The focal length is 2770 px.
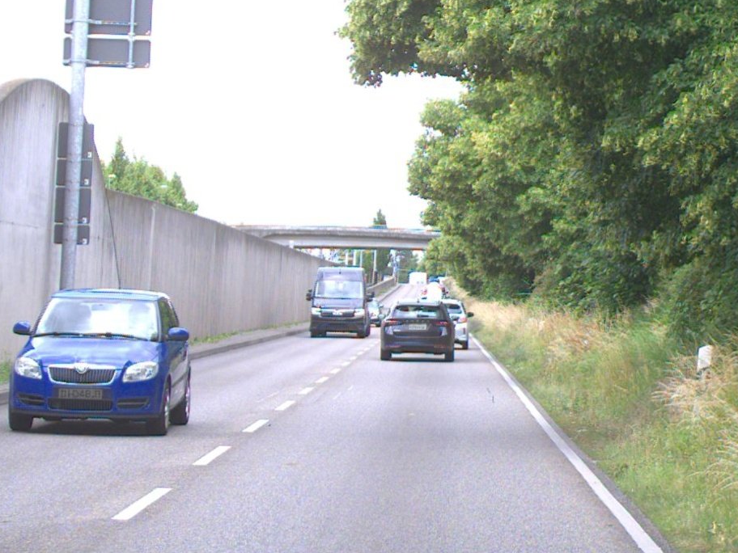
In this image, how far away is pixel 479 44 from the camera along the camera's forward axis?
97.7ft

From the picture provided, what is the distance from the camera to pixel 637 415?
3691 cm

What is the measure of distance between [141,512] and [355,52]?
492 inches

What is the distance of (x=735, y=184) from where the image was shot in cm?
2861

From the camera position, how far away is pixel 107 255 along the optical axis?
46.5 meters

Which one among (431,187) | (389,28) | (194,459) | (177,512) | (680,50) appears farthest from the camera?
(431,187)

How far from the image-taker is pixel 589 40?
28.3 m

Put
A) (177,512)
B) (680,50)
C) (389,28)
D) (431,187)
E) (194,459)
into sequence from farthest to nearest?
(431,187), (389,28), (680,50), (194,459), (177,512)

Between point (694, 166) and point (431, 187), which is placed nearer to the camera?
point (694, 166)

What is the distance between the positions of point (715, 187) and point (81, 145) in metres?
19.5

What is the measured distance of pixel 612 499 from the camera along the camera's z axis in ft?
74.3

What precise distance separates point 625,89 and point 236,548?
16.0 m

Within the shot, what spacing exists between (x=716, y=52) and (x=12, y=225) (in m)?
12.0

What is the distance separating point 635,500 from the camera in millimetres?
22325

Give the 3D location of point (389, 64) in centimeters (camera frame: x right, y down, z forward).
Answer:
(23, -235, 3081)

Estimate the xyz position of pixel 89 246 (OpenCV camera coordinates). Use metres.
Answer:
(-4.68, -0.51, 46.53)

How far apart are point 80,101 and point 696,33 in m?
19.2

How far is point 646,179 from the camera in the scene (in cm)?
3212

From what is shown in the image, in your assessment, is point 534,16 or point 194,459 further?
point 534,16

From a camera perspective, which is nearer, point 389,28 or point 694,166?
point 694,166

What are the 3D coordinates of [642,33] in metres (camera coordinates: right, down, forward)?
(2.82, -2.50, 28.58)

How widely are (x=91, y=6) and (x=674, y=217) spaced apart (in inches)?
669

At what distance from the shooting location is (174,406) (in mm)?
28990
